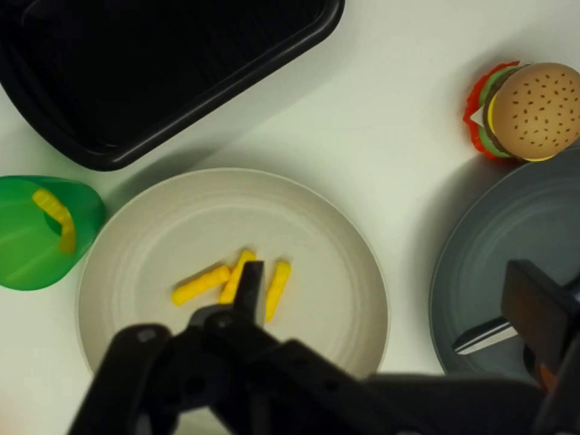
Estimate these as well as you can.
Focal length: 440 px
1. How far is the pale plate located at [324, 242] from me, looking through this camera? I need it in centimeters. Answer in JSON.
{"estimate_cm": 37.1}
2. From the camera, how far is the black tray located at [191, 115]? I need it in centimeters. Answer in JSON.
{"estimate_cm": 33.1}
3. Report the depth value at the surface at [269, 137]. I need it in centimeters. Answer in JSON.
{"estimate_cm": 35.9}
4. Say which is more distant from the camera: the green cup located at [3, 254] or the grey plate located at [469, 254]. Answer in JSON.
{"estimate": "grey plate"}
